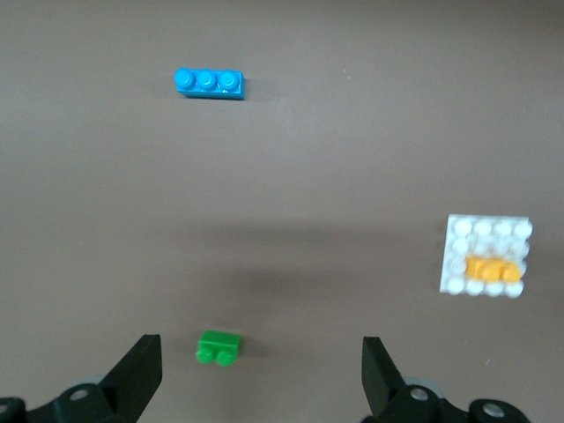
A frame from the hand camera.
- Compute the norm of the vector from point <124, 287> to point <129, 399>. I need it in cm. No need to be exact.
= 51
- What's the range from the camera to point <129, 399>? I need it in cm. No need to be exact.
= 12
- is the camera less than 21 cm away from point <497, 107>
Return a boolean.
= false
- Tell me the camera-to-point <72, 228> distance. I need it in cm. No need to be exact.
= 56
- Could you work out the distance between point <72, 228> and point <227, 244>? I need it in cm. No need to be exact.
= 26
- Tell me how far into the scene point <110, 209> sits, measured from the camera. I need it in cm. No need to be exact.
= 56
